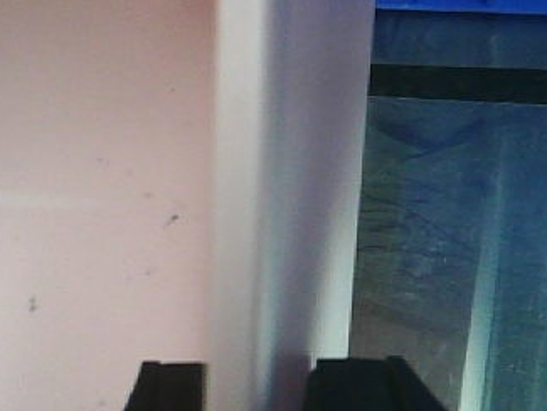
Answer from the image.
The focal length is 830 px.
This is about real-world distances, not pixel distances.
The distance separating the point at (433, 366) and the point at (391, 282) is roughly 3.8 cm.
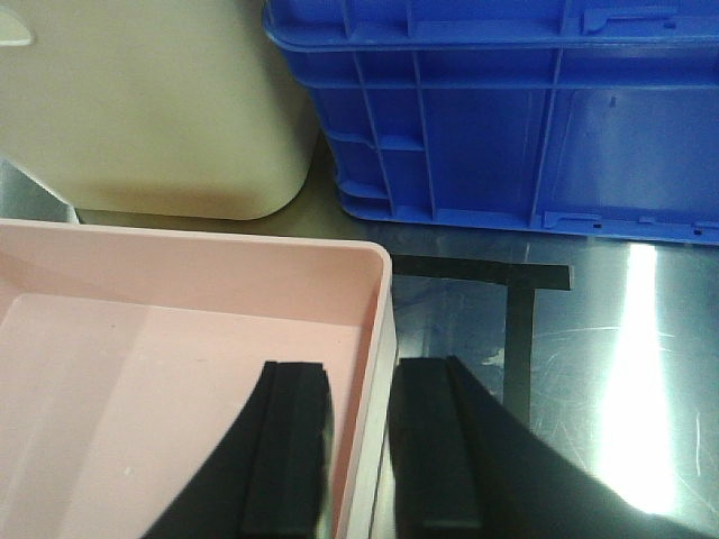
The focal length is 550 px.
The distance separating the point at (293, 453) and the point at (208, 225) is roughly 39.6 cm.
